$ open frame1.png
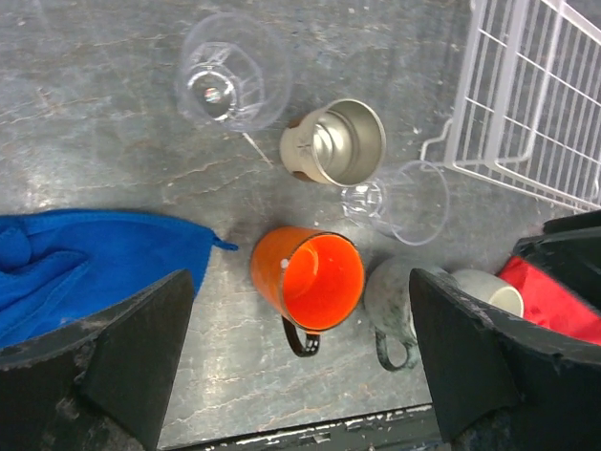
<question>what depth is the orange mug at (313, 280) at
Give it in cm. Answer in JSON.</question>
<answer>{"result_cm": 40.6}</answer>
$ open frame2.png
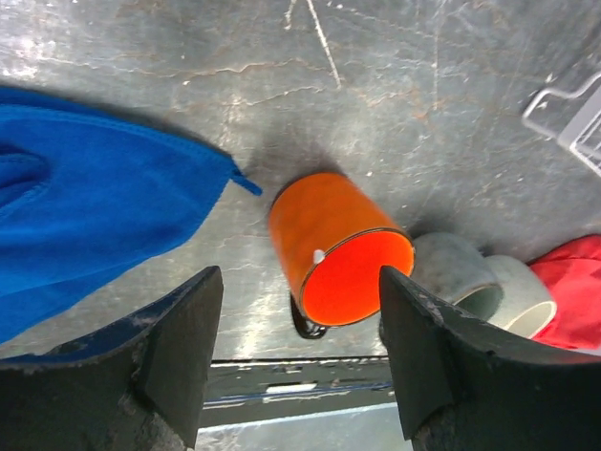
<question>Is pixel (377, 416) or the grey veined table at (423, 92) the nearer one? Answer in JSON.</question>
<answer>{"result": "grey veined table at (423, 92)"}</answer>
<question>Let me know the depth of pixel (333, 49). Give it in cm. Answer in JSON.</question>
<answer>{"result_cm": 23.9}</answer>
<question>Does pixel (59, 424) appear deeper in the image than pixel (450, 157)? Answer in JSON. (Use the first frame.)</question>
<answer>{"result": false}</answer>
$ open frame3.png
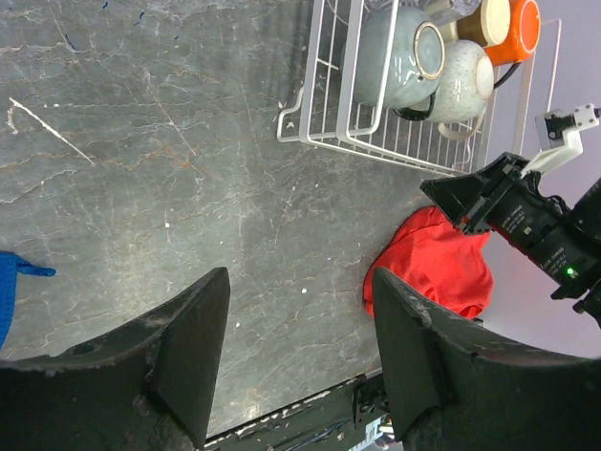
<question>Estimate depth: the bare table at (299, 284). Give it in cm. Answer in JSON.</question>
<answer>{"result_cm": 46.7}</answer>
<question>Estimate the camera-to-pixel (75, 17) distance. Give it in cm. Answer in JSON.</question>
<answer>{"result_cm": 28.5}</answer>
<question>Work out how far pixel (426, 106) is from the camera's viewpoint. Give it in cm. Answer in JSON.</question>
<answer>{"result_cm": 42.3}</answer>
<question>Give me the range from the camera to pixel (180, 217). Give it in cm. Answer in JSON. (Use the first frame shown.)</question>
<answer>{"result_cm": 34.9}</answer>
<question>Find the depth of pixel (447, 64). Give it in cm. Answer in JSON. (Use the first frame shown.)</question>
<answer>{"result_cm": 48.0}</answer>
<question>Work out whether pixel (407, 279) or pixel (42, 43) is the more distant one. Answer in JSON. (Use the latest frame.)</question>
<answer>{"result": "pixel (407, 279)"}</answer>
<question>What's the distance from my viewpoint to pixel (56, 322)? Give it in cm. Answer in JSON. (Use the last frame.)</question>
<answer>{"result_cm": 30.3}</answer>
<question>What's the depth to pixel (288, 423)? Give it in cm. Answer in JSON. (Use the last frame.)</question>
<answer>{"result_cm": 48.2}</answer>
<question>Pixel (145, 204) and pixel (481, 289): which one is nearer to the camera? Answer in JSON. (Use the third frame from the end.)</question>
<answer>{"result": "pixel (145, 204)"}</answer>
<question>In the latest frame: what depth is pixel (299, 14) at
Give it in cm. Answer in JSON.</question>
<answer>{"result_cm": 41.7}</answer>
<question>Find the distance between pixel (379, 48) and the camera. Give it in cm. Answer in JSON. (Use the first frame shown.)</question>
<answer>{"result_cm": 42.9}</answer>
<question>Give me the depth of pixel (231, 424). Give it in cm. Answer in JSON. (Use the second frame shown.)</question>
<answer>{"result_cm": 46.7}</answer>
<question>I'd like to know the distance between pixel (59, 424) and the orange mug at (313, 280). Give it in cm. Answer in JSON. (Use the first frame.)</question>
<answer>{"result_cm": 34.4}</answer>
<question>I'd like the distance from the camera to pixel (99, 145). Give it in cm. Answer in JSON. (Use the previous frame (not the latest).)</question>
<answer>{"result_cm": 21.9}</answer>
